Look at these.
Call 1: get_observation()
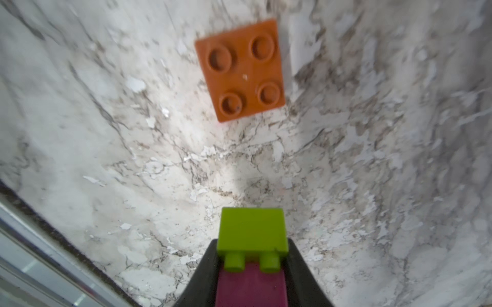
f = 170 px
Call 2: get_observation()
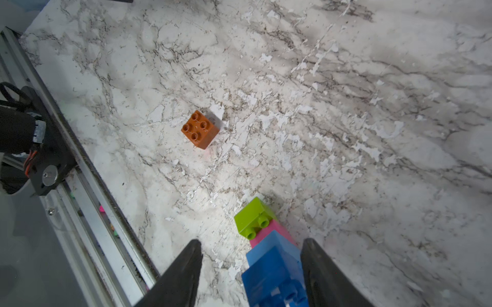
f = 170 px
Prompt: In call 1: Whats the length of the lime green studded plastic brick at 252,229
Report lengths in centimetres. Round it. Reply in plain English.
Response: It comes to about 3 centimeters.

